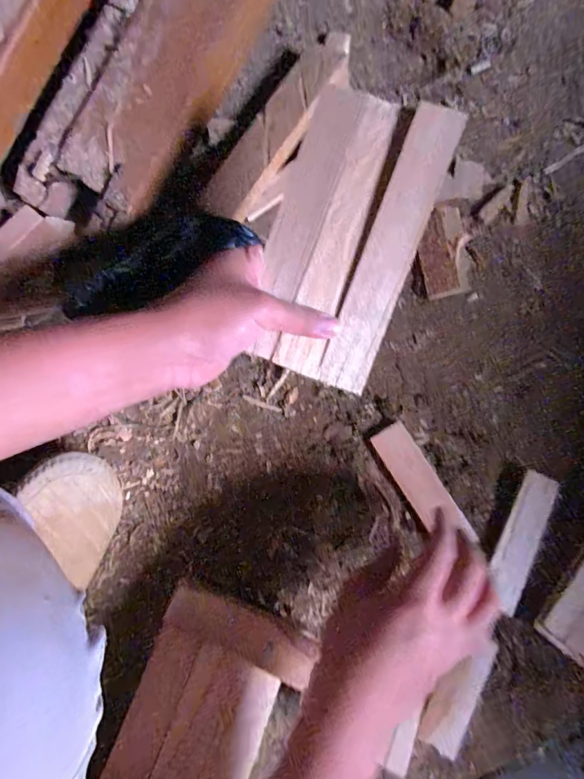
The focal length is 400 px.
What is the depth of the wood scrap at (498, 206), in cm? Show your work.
Opposite edges: (513, 183), (481, 222)
True size ≈ 5.9 cm
Apparent size = √((513 − 481)² + (222 − 183)²) = 50 px
Depth = focal length × true size ÷ apparent size = 400 × 5.9 ÷ 50 = 47.2 cm
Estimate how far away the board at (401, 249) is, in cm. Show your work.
Opposite edges: (443, 108), (338, 388)
True size ≈ 22.8 cm
Apparent size = √((443 − 338)² + (388 − 108)²) = 299 px
Depth = focal length × true size ÷ apparent size = 400 × 22.8 ÷ 299 = 30.5 cm
